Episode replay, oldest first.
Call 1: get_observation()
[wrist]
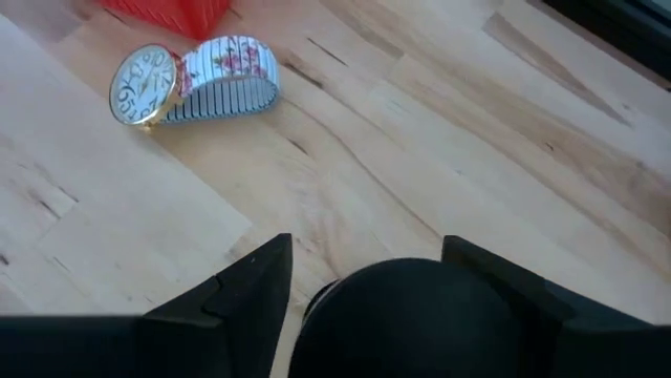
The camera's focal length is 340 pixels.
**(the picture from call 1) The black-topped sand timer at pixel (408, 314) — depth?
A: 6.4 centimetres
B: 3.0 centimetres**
A

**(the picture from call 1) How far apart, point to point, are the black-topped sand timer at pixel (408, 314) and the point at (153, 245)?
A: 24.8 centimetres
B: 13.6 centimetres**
B

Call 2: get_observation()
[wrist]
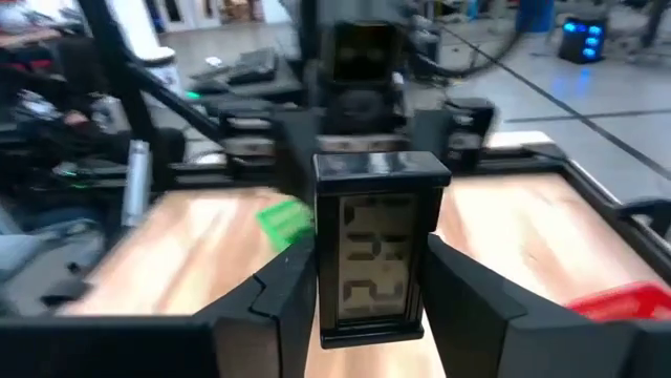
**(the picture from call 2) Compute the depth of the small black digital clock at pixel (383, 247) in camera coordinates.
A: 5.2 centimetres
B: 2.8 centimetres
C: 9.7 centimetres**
C

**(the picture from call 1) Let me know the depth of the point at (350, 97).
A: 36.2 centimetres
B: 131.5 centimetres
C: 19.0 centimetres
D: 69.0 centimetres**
C

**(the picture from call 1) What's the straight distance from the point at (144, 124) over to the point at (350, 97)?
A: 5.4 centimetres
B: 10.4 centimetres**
B

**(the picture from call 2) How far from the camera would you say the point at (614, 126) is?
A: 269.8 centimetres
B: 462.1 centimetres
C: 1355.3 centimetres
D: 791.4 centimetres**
A

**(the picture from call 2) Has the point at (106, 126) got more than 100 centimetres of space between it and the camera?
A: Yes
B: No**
A

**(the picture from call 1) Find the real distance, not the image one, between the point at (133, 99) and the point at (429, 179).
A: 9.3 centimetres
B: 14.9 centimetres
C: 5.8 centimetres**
B

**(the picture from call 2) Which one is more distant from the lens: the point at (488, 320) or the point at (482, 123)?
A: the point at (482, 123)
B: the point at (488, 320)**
A

